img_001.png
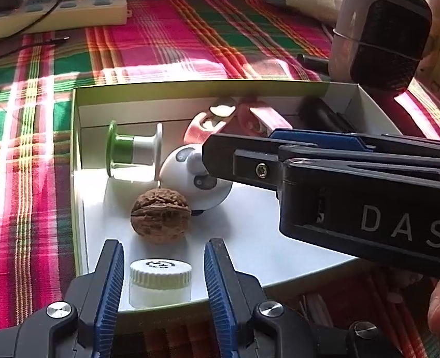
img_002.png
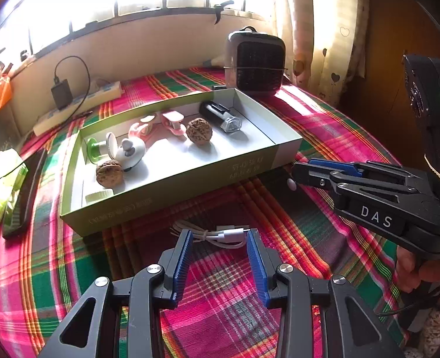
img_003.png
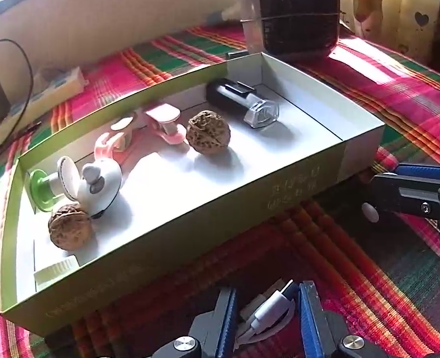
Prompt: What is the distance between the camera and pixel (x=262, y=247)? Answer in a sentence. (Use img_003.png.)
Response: Pixel (x=262, y=247) sits 13.9 centimeters from the camera.

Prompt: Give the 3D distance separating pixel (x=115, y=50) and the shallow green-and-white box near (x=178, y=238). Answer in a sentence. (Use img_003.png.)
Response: The estimated distance from the shallow green-and-white box near (x=178, y=238) to pixel (x=115, y=50) is 48.2 centimeters.

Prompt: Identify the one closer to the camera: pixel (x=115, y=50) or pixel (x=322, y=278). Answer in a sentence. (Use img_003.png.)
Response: Checking pixel (x=115, y=50) against pixel (x=322, y=278), the one with less depth is pixel (x=322, y=278).

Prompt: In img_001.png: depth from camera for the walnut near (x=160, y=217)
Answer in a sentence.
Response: The depth of the walnut near (x=160, y=217) is 15.0 centimeters.

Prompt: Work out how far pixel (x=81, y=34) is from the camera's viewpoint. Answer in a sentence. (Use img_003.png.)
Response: The distance from the camera to pixel (x=81, y=34) comes out to 41.8 centimeters.

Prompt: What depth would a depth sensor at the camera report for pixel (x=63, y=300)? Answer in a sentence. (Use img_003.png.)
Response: The distance from the camera to pixel (x=63, y=300) comes out to 10.8 centimeters.

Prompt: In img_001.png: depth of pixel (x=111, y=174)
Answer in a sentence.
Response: By my estimate, pixel (x=111, y=174) is 17.2 centimeters from the camera.

